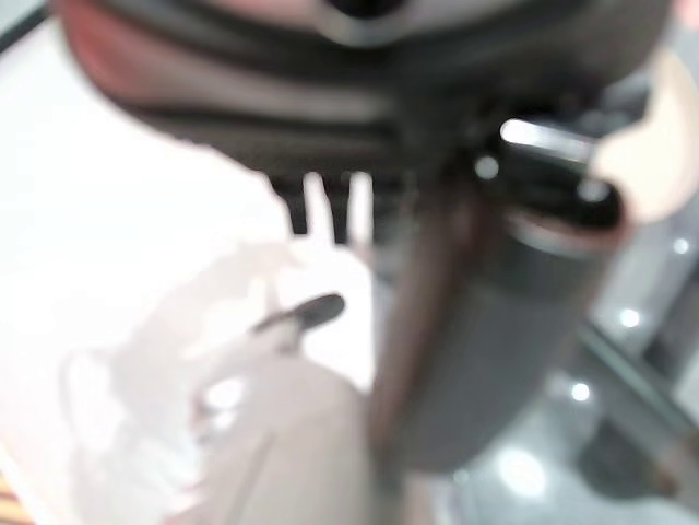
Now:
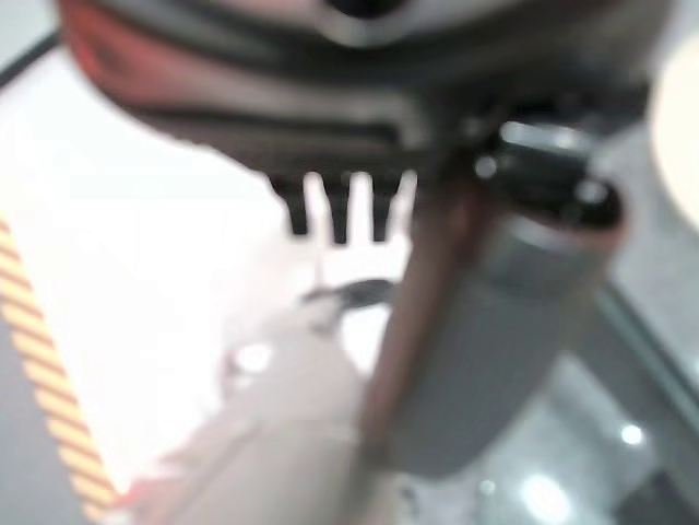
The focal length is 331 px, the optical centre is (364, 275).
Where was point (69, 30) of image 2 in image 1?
on the gripper
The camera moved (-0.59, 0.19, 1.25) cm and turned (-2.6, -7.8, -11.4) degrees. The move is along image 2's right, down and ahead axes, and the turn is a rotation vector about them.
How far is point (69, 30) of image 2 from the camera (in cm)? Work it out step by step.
Match in image 1: it moves with the camera, so can't triangulate
Depth ≈ 4.2 cm
